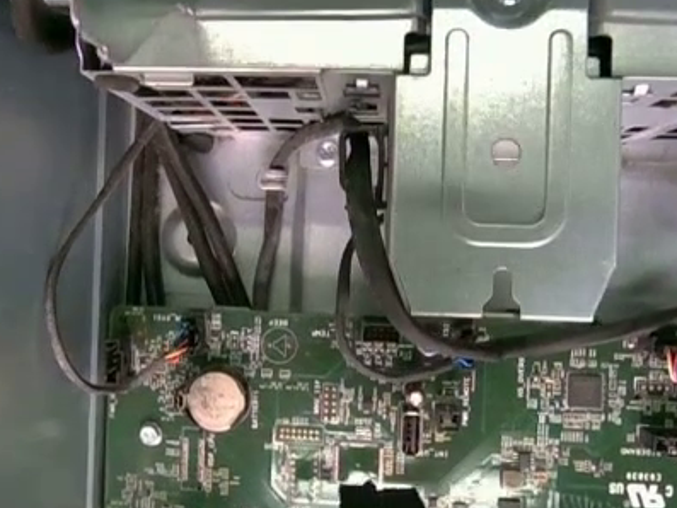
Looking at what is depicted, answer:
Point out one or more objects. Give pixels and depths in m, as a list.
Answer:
- metal drive cage (502,157): 0.146 m

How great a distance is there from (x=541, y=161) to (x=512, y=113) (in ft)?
0.039

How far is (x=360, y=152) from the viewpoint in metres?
0.166

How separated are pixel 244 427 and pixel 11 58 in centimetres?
13.7

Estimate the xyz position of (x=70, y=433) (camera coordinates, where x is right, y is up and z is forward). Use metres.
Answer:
(-0.086, -0.058, 0.214)

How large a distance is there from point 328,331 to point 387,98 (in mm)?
91

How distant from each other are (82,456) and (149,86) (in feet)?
0.419

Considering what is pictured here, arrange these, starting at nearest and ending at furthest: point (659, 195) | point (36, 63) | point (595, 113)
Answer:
point (595, 113) < point (36, 63) < point (659, 195)

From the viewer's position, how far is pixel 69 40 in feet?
0.589

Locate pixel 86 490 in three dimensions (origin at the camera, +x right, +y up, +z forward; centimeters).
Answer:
(-8.5, -8.0, 22.6)

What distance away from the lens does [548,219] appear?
0.476 feet

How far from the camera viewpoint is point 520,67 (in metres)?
0.145

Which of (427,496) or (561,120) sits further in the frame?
(427,496)

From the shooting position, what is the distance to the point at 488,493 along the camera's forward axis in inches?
9.00

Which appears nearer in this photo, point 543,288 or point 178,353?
point 543,288

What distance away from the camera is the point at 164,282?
0.249m

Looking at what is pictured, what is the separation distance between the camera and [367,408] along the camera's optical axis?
0.750 feet

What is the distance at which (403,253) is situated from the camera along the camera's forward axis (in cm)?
14.7
